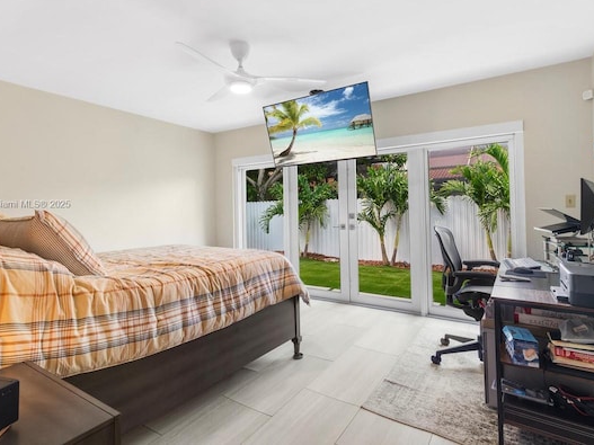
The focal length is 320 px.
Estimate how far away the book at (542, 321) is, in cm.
173.5
